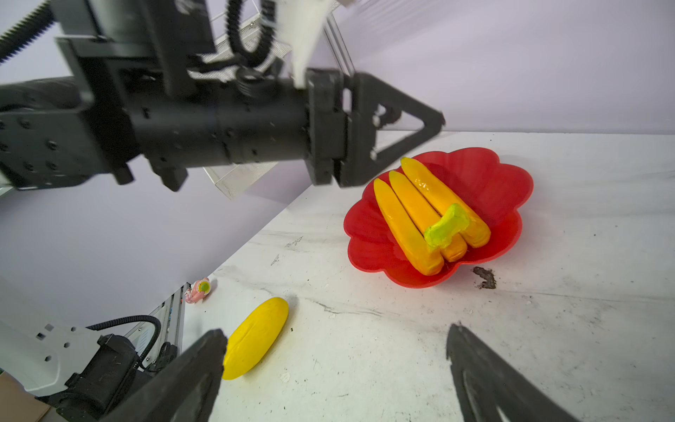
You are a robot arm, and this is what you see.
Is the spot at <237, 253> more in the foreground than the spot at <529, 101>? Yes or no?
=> no
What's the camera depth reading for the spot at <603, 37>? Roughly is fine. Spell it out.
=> thirty centimetres
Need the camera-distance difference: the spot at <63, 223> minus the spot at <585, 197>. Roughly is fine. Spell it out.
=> twenty-three centimetres
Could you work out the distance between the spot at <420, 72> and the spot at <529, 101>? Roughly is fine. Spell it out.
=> twenty-three centimetres
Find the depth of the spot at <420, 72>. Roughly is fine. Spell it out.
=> fifty-five centimetres
